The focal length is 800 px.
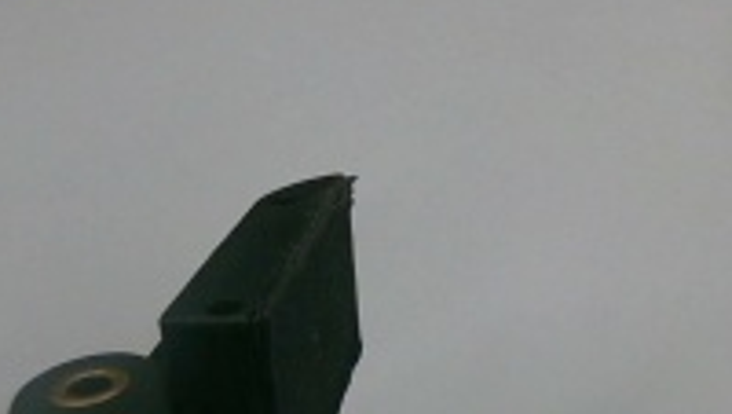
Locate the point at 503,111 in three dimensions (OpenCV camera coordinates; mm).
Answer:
(56, -38, 317)

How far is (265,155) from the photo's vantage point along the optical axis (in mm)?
306

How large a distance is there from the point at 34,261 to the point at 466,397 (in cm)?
14.5

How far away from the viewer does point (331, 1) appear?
1.268 feet

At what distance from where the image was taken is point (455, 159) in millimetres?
298

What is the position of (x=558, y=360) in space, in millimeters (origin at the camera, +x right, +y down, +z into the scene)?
(57, 45, 227)

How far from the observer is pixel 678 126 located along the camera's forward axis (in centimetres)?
30.5

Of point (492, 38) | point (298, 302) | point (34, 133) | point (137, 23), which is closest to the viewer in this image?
point (298, 302)

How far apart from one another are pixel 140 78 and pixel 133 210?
80 millimetres

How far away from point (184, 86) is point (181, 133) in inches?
1.24

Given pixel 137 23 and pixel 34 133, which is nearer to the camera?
pixel 34 133

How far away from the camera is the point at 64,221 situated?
287 millimetres

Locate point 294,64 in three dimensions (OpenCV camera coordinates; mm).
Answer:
(-28, -59, 350)

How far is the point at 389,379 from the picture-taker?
0.744ft

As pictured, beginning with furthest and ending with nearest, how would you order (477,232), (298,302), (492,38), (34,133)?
(492,38) > (34,133) > (477,232) > (298,302)

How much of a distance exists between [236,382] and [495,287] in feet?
0.587

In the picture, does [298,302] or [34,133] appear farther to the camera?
[34,133]

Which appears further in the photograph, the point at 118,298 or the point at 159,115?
the point at 159,115

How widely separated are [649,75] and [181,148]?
192mm

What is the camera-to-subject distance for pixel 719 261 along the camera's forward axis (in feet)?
0.821

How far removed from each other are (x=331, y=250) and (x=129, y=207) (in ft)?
0.673

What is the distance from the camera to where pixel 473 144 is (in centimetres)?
30.3

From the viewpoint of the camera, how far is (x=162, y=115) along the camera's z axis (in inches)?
12.94
